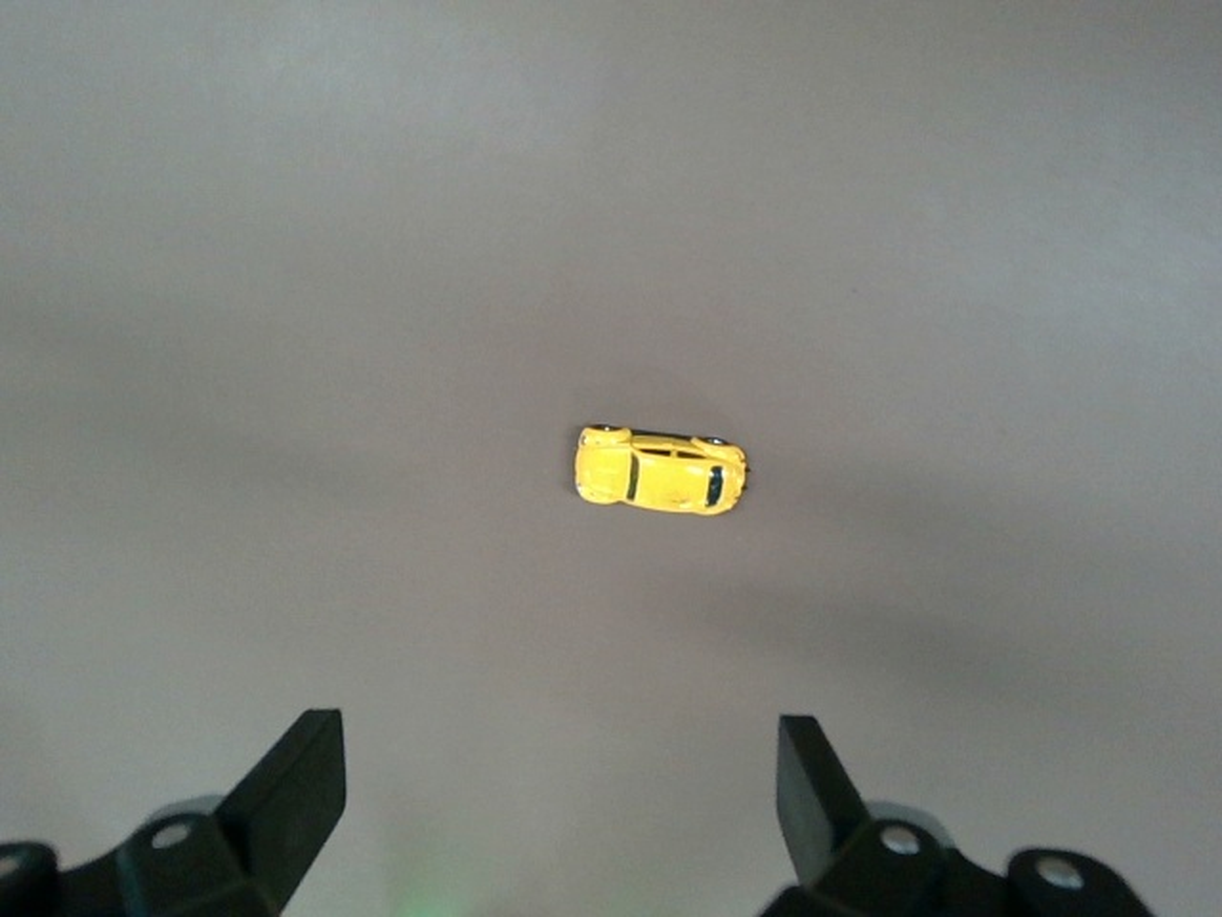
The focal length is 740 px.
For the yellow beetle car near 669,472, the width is 2in.
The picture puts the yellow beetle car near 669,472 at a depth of 17in.
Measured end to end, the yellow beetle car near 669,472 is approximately 4in.
